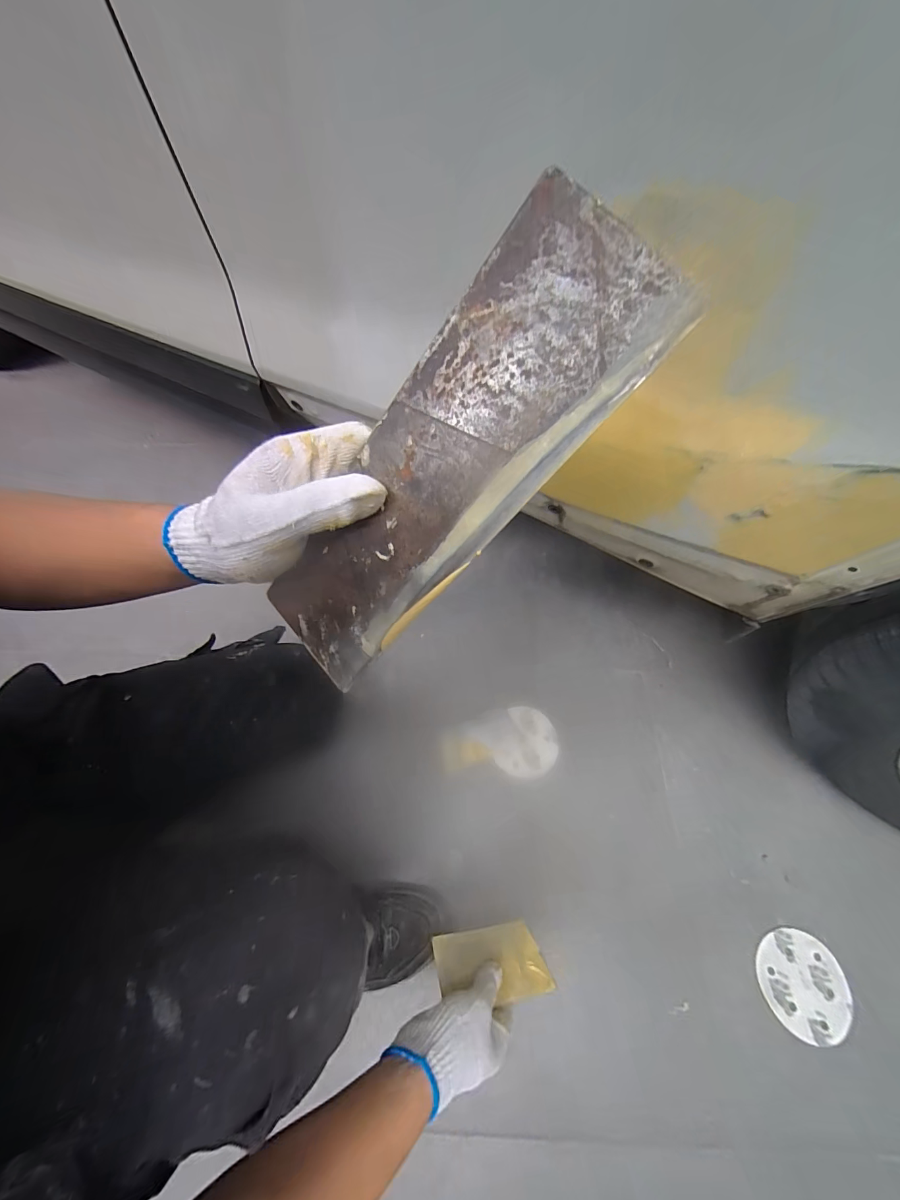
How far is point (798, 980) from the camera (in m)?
0.556
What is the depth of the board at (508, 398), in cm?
20.8
